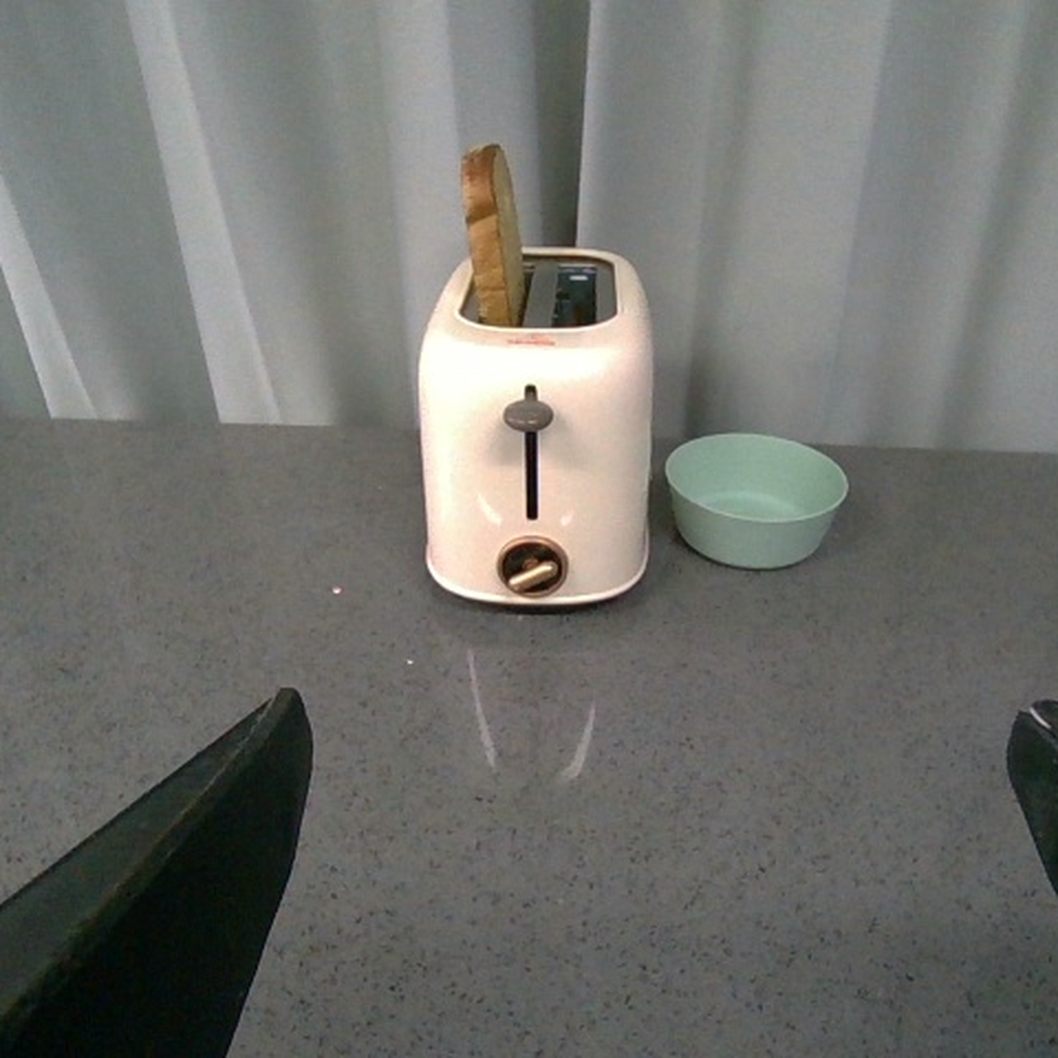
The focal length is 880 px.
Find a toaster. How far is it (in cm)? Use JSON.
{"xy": [534, 408], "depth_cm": 43.3}
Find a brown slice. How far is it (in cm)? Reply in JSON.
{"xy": [490, 203], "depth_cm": 47.6}
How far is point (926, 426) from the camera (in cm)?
74.3
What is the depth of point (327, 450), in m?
0.72
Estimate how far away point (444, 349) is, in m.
0.46
